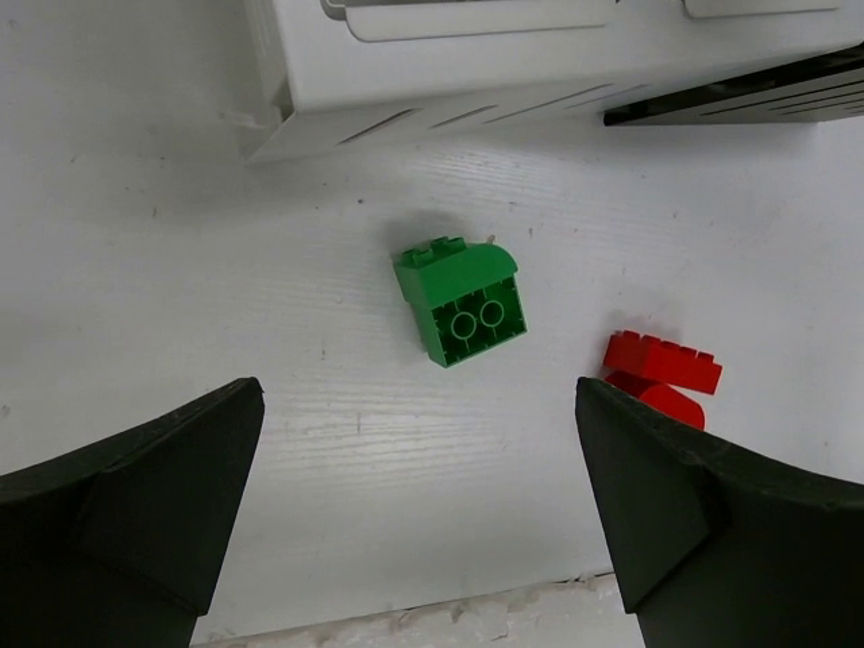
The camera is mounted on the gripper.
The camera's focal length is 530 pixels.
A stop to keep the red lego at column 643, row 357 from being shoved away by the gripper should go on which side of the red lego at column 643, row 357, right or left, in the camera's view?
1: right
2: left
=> 1
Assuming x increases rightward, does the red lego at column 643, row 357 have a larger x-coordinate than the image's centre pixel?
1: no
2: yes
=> 2
